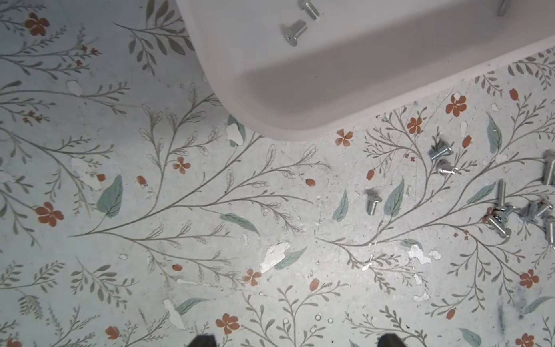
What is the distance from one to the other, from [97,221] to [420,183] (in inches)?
10.36

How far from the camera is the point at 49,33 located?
0.702 ft

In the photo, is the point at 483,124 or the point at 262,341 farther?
the point at 262,341

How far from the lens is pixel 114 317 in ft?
0.78

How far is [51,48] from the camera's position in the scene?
0.705 feet

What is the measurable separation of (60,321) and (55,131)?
0.15m

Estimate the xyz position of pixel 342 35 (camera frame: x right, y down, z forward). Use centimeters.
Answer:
(4.8, -9.3, 20.1)

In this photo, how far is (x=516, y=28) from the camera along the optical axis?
194 mm

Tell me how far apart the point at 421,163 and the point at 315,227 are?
0.330 feet

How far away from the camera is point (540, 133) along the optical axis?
0.21 m

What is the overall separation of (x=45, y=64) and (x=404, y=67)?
0.860ft

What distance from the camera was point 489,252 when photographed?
218 millimetres

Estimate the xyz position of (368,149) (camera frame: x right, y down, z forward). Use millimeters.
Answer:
(73, -18, 213)

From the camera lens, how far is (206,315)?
234mm

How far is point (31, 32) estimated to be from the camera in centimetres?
21.4

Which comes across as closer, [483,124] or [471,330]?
[483,124]
